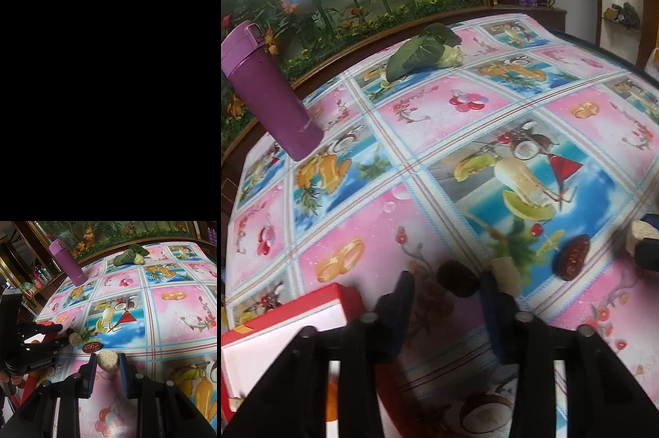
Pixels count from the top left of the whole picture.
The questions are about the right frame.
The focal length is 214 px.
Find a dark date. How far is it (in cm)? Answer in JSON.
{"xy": [457, 277], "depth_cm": 12.7}
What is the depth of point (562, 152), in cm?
15.8
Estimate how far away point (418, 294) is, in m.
0.132
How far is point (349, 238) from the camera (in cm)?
16.2
